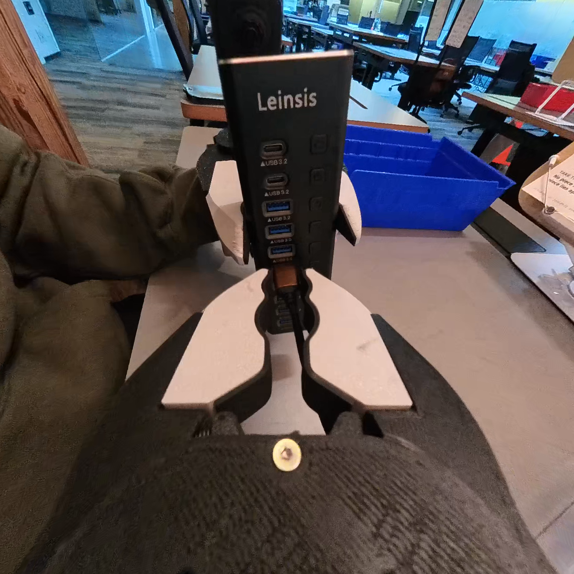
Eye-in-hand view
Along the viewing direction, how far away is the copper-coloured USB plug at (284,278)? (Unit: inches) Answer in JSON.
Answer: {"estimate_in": 5.5}
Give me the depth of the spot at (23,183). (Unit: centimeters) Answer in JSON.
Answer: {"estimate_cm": 23.5}
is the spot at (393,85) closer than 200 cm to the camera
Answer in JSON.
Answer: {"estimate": false}
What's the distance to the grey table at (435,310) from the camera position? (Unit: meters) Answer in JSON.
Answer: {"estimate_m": 0.325}
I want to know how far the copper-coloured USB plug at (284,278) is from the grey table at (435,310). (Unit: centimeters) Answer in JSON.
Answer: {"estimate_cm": 27.5}
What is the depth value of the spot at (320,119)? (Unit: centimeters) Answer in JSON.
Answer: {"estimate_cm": 10.4}
